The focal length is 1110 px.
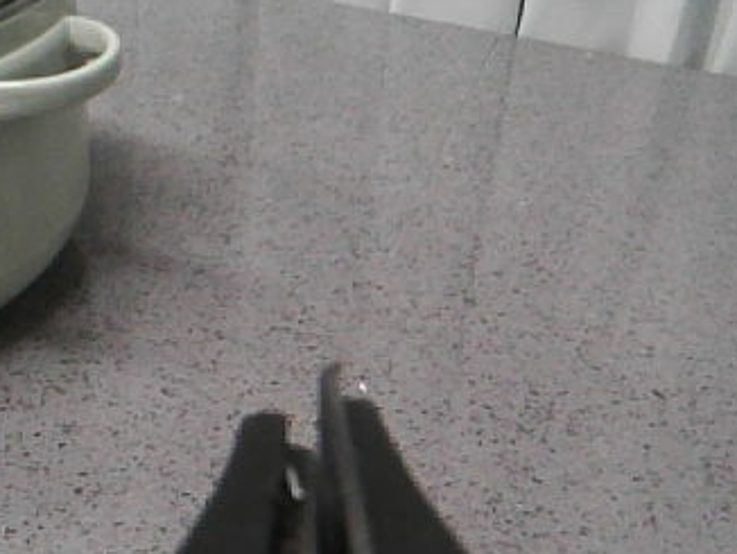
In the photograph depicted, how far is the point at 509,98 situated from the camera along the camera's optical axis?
68.1 centimetres

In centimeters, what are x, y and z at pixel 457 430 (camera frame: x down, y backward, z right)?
(5.7, -42.4, 3.3)

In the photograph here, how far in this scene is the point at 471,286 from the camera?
1.658ft

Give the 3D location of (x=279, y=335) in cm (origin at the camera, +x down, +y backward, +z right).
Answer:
(2.4, -45.9, -3.7)

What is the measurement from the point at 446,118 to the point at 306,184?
12.2 cm

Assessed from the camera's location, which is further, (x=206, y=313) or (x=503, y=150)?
(x=503, y=150)

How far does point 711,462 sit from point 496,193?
0.198 m

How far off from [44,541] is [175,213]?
8.09 inches

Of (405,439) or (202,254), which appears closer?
(405,439)

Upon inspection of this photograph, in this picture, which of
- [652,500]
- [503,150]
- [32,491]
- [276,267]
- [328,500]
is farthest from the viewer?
[503,150]

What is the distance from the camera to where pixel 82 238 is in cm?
50.0

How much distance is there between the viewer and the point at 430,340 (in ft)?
1.537

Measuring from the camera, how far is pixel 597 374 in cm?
46.3

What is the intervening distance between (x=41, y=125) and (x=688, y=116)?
16.75 inches

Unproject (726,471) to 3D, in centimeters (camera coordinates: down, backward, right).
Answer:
(7.0, -42.4, 12.9)

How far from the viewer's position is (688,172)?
623 mm

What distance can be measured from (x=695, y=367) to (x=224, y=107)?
0.973ft

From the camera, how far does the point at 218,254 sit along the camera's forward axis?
503 millimetres

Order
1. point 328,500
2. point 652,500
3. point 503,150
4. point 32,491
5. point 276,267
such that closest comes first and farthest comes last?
point 328,500, point 32,491, point 652,500, point 276,267, point 503,150

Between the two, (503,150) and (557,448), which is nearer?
(557,448)

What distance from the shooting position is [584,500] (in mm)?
402

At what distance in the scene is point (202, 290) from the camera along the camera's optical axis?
0.478 meters
